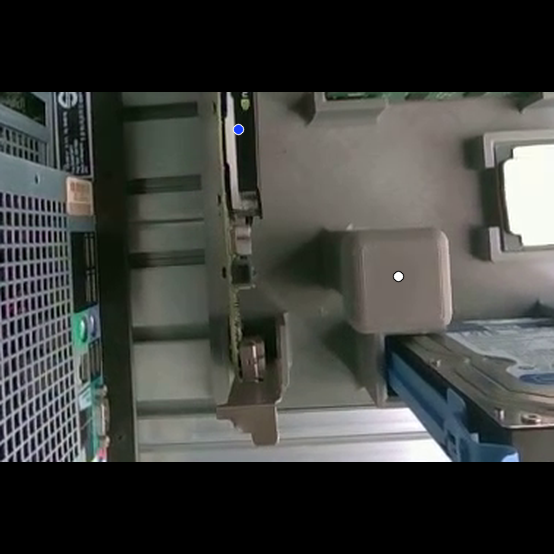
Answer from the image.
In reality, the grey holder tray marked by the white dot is 3 centimeters wide.
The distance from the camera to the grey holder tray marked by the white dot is 16 centimeters.
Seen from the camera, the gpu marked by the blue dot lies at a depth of 23 centimeters.
